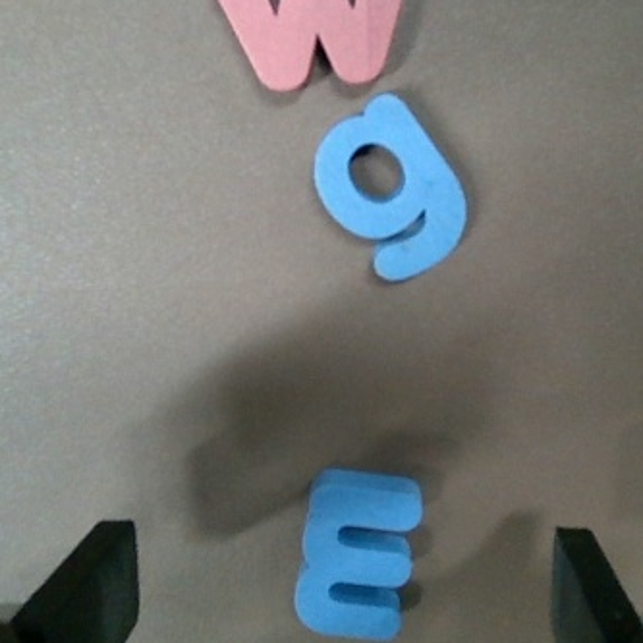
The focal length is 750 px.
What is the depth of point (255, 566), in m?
0.167
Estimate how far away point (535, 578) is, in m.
0.170
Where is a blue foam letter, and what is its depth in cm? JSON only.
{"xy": [418, 223], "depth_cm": 14.6}
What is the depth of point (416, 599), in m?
0.170
